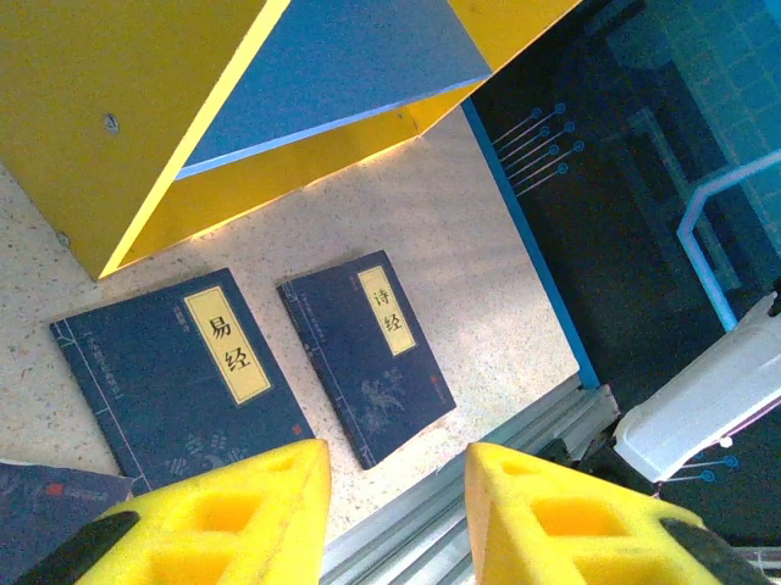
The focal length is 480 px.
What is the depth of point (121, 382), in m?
0.315
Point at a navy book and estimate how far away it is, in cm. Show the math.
Location: (359, 329)
Opposite edges: (330, 268), (409, 438)
Span in pixels = sqrt((409 - 330)**2 + (438 - 268)**2) = 187 px
True span ~ 18.3 cm
Distance = focal length * true span / span in pixels = 480 * 18.3 / 187 = 47.0 cm
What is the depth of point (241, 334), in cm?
37.7
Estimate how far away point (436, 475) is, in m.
0.484
